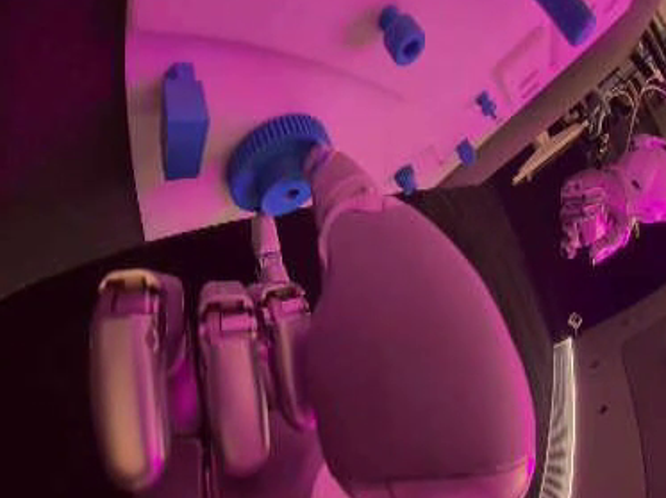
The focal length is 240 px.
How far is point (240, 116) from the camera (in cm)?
8.9
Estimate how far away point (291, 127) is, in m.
0.105
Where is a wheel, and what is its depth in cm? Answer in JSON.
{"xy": [281, 163], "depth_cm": 11.3}
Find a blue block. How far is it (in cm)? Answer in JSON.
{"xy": [183, 122], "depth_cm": 5.6}
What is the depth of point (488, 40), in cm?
10.1
